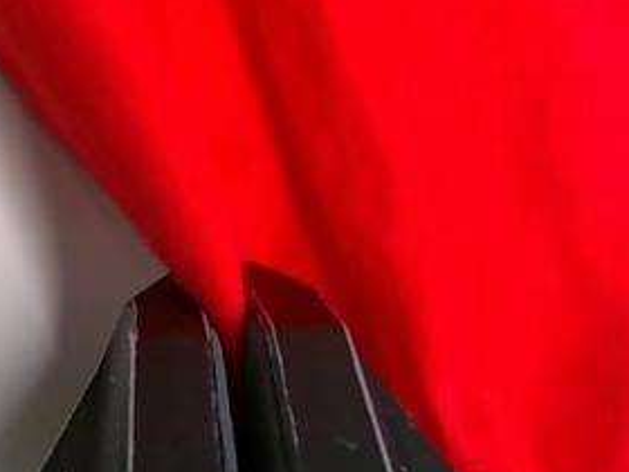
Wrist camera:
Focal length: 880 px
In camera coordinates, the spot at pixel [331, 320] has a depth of 0.077 m.
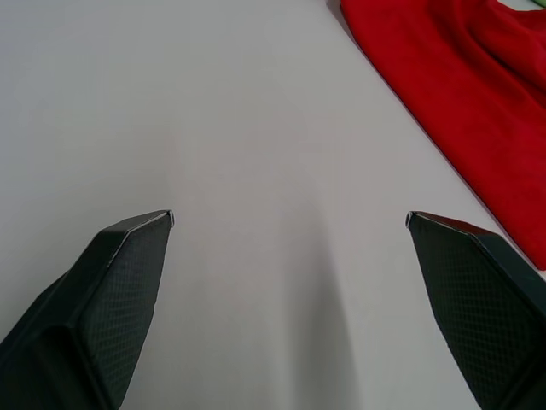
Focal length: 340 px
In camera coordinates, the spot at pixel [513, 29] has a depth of 0.253 m.
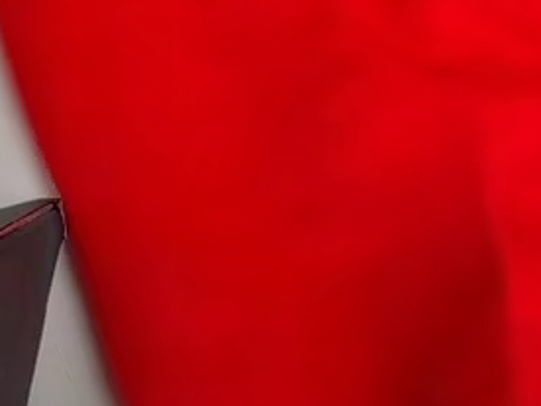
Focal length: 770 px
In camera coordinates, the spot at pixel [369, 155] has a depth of 0.116 m.
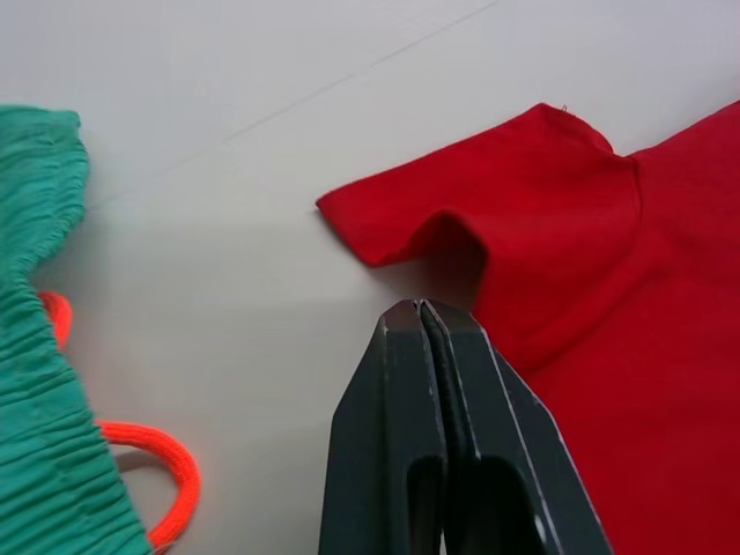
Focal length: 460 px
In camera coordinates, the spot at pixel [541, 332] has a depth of 0.119 m.
